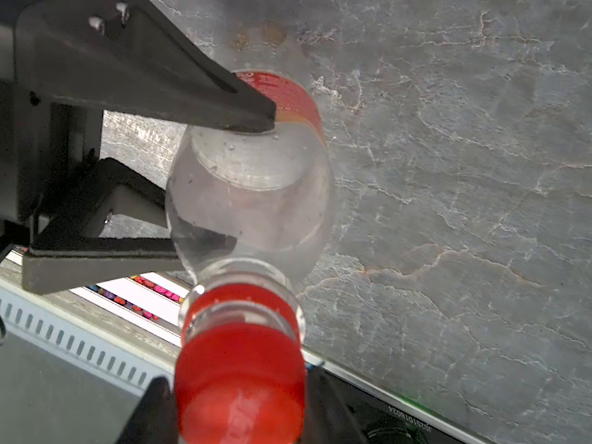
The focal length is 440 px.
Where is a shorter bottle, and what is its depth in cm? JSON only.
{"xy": [233, 328], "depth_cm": 9.4}
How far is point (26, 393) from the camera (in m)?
0.445
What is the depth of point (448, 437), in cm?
39.1
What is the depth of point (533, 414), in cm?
37.6
